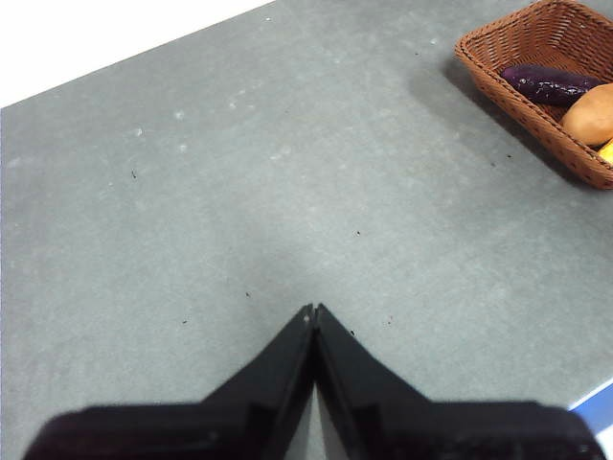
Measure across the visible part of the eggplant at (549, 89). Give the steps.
Real size ~ 4.6 cm
Opposite edges: (547, 104), (553, 68)
Size in the image = sqrt((553 - 547)**2 + (104 - 68)**2) = 36 px
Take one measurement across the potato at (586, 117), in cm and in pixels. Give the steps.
Real size ~ 6.0 cm
Opposite edges: (586, 92), (586, 145)
Size in the image = 145 - 92 = 53 px
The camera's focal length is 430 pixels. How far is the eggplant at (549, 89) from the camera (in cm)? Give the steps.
Depth = focal length * real size / size in the image = 430 * 4.6 / 36 = 54.9 cm
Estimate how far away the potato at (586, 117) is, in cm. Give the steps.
Depth = focal length * real size / size in the image = 430 * 6.0 / 53 = 48.7 cm
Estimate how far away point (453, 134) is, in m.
0.566
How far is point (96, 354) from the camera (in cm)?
46.5
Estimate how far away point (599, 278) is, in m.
0.440
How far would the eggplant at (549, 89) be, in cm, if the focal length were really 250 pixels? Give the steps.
Depth = focal length * real size / size in the image = 250 * 4.6 / 36 = 31.9 cm
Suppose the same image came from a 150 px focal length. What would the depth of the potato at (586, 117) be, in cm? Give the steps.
Depth = focal length * real size / size in the image = 150 * 6.0 / 53 = 17.0 cm
